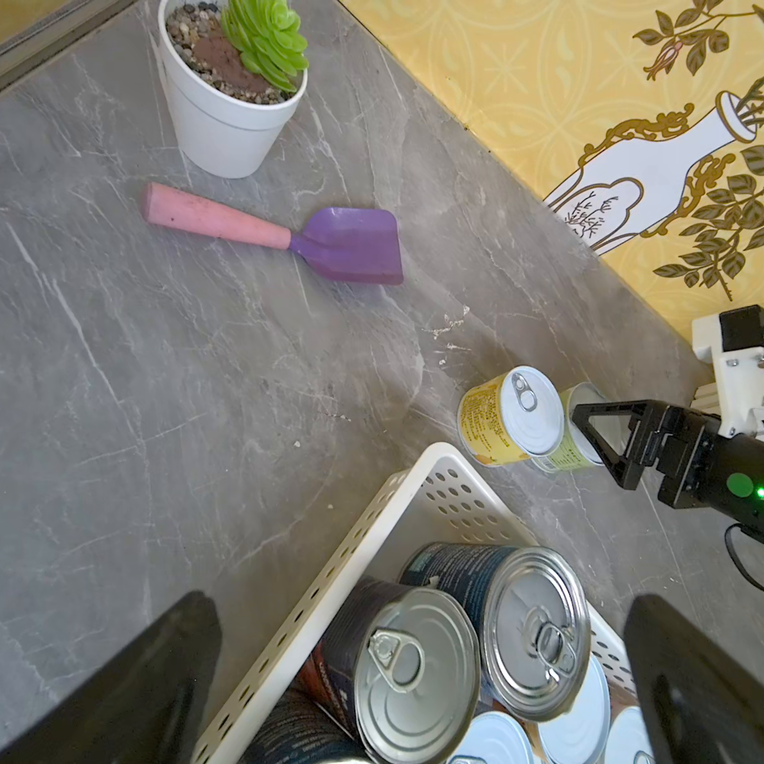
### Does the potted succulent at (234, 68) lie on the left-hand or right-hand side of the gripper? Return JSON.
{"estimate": "left"}

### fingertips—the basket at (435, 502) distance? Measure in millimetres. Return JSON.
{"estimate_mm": 255}

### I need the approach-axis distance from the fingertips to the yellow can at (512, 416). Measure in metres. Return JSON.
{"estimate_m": 0.245}

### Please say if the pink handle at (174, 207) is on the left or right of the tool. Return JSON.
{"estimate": "left"}

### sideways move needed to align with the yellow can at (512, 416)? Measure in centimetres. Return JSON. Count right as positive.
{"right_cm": 8.2}

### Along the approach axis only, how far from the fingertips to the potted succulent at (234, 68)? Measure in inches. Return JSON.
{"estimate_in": 10.9}

